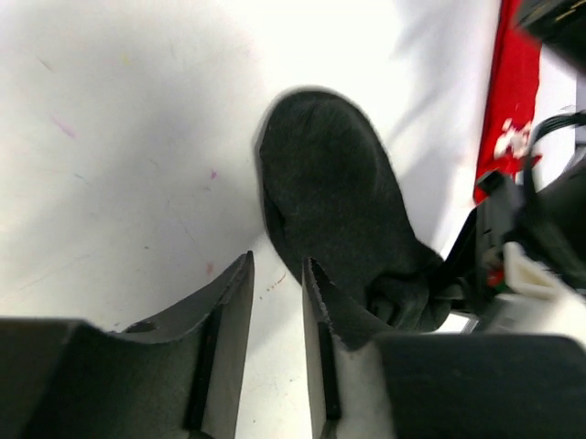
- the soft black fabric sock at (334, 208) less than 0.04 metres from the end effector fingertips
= No
